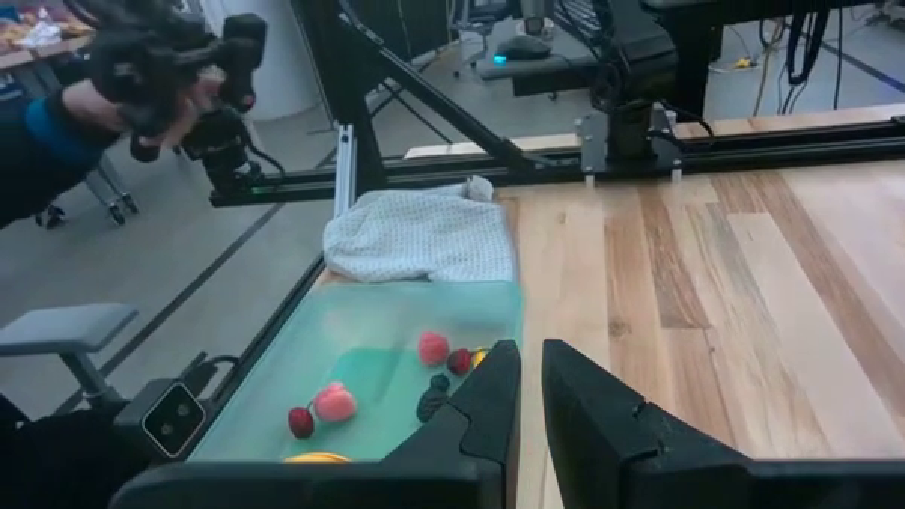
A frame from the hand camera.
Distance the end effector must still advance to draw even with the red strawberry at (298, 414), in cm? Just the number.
21.1
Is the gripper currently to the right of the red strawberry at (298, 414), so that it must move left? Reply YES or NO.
YES
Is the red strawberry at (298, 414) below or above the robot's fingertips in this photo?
below
